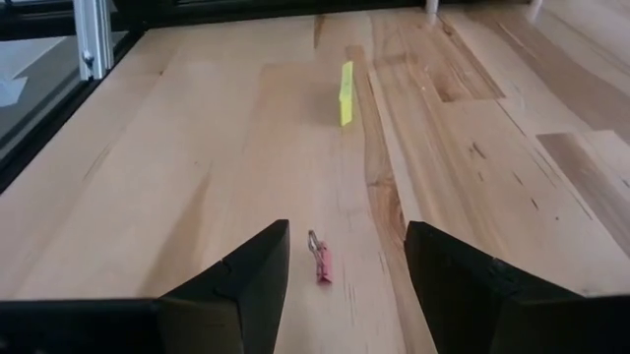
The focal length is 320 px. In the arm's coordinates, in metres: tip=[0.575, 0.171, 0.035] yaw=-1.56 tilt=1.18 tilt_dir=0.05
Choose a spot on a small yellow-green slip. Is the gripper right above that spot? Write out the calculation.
Small yellow-green slip: at (346, 70)
Going straight down, the gripper lands at: (353, 283)
Offset right in the image ≈ 0.007 m (measured in the arm's xy plane; from this camera angle, the point appears left of the landing spot)
Offset up in the image ≈ 0.139 m
Image right, in the arm's axes = (cos(yaw), sin(yaw)) = (cos(-1.56), sin(-1.56)) = (0.011, -1.000)
Image up, in the arm's axes = (-sin(yaw), cos(yaw)) = (1.000, 0.011)
Move = offset right × image right + offset up × image up = 0.007 × (0.011, -1.000) + 0.139 × (1.000, 0.011) = (0.139, -0.005) m
Target = tip + move = (0.575, 0.171) + (0.139, -0.005) = (0.714, 0.166) m
Distance to move = √(0.139² + (-0.005)²) = 0.139 m
Lined up (within 0.02 m)? 0.139 ≥ 0.02, so no
